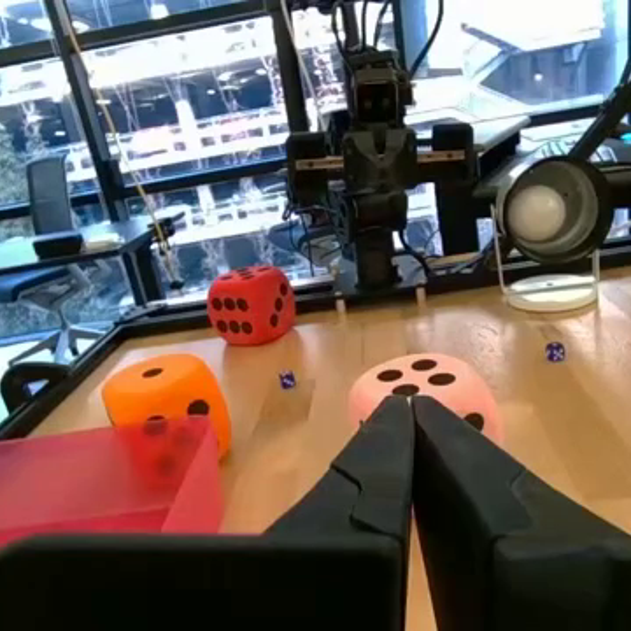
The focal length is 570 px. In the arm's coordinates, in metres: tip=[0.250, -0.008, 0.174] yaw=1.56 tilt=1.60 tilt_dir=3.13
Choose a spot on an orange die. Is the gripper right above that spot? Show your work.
Orange die: at (165, 388)
Going straight down, the gripper lands: below the picture
Offset right in the picture ~ -0.174 m
Offset up in the picture ~ 0.303 m
Picture right, in the arm's axes = (cos(yaw), sin(yaw)) = (cos(1.56), sin(1.56)) = (0.011, 1.000)
Picture up, in the arm's axes = (-sin(yaw), cos(yaw)) = (-1.000, 0.011)
Move = offset right * picture right + offset up * picture up = -0.174 * (0.011, 1.000) + 0.303 * (-1.000, 0.011) = (-0.305, -0.171) m
Target = tip + move = (0.250, -0.008) + (-0.305, -0.171) = (-0.055, -0.179) m
Length of the move = sqrt((-0.305)**2 + (-0.171)**2) = 0.350 m
Lined up (within 0.02 m)? 0.350 >= 0.02, so no
